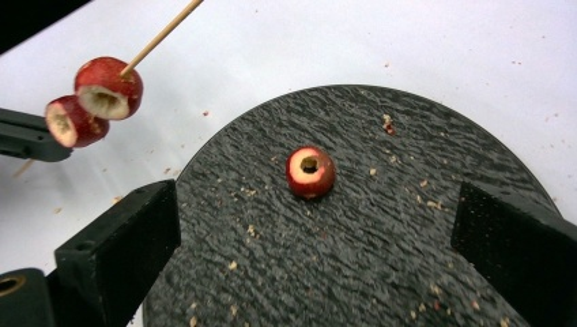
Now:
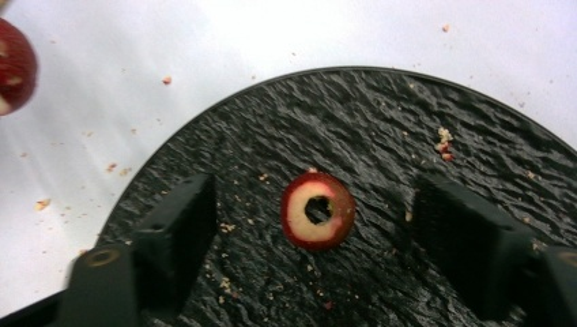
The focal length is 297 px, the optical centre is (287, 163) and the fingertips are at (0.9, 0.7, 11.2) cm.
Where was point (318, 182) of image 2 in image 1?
[308, 149]
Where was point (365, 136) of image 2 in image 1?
[338, 127]
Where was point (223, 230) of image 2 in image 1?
[247, 195]
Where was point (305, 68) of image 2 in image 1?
[296, 90]
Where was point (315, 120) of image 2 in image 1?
[305, 120]
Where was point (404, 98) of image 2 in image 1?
[359, 100]
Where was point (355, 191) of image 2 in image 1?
[335, 160]
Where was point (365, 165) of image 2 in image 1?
[339, 144]
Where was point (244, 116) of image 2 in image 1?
[258, 122]
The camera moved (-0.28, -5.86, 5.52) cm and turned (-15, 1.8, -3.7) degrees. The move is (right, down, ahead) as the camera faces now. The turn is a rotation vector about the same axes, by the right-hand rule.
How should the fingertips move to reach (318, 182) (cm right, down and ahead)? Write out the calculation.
In image 1: (308, 149)
Lens distortion: small
Corrected for the turn = (308, 149) rotated by (15, -1.8, 3.7) degrees = (303, 70)
Parallax in y = 70 - 182 = -112 px
Pixels from centre = 70 - 163 = -93 px
Depth = (focal length × move down - pixels from centre × move ahead) / parallax = (297 × (-5.86) - (-93) × 5.52) / (-112) = (-1740.42 - (-513.36)) / (-112) = -1227.06 / (-112) = 11.0 cm
Right of the camera = (x - centre x) × depth / focal length = (318 - 287) × 11.0 / 297 = 1.1 cm
Down from the camera = (y - centre y) × depth / focal length = (182 - 163) × 11.0 / 297 = 0.7 cm
Offset = (right, down, depth) - fingertips = (1.1, 0.7, 11.0) - (0.9, 0.7, 11.2) = (0.2, 0.0, -0.2) cm
Would closing now pinch that exact spot? yes
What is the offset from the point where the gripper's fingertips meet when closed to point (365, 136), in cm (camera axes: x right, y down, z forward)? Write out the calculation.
In image 1: (338, 127)
Lens distortion: small
Corrected for the turn = (338, 127) rotated by (15, -1.8, 3.7) degrees = (337, 47)
Parallax in y = 47 - 136 = -89 px
Pixels from centre = 47 - 163 = -116 px
Depth = (focal length × move down - pixels from centre × move ahead) / parallax = (297 × (-5.86) - (-116) × 5.52) / (-89) = (-1740.42 - (-640.32)) / (-89) = -1100.1 / (-89) = 12.4 cm
Right of the camera = (x - centre x) × depth / focal length = (365 - 287) × 12.4 / 297 = 3.3 cm
Down from the camera = (y - centre y) × depth / focal length = (136 - 163) × 12.4 / 297 = -1.1 cm
Offset = (right, down, depth) - fingertips = (3.3, -1.1, 12.4) - (0.9, 0.7, 11.2) = (2.4, -1.8, 1.2) cm
Would closing now pinch that exact spot? no
